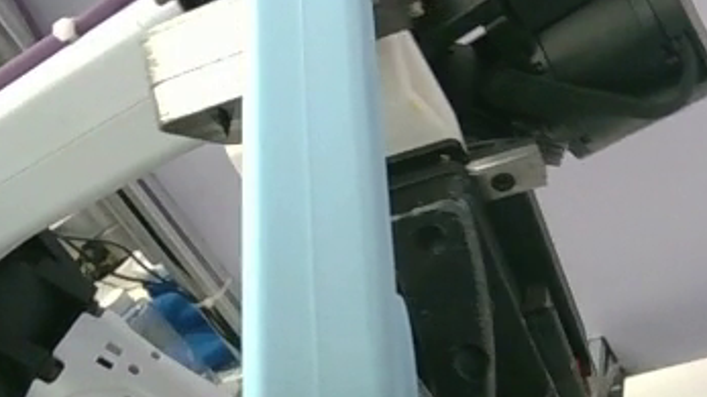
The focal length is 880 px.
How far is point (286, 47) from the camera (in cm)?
8.1
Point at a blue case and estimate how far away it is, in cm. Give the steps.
Position in the image: (327, 387)
Endpoints: (242, 259), (391, 253)
Span in the image = sqrt((391 - 242)**2 + (259 - 253)**2) = 149 px
Physical span ~ 1.2 cm
Distance from the camera = focal length * physical span / span in the image = 880 * 1.2 / 149 = 7.1 cm
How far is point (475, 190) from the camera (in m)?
0.221
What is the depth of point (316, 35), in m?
0.082
